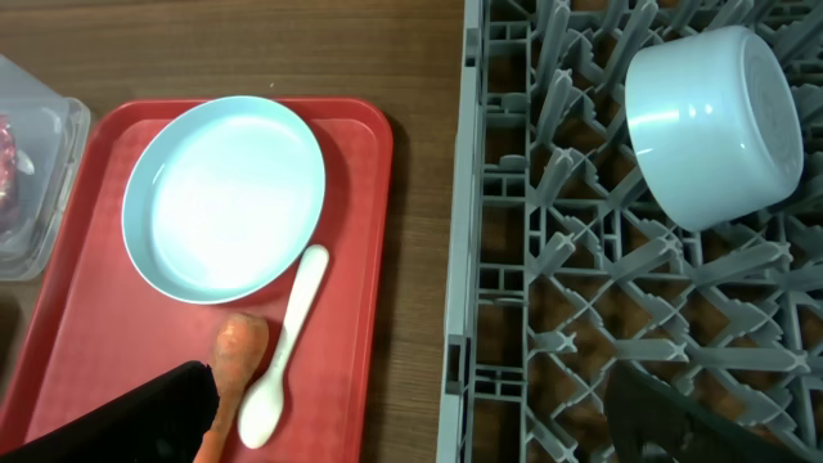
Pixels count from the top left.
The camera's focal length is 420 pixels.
Sideways direction to move the gripper away from the carrot near (241, 341)?
right
If the camera stays put, does the red tray near (112, 335) need to go right or left to end up horizontally centred?
right
So if the arm pushes the gripper 12 cm forward, do the fingertips end up past the carrot near (241, 341) or not? Answer yes or no.
no
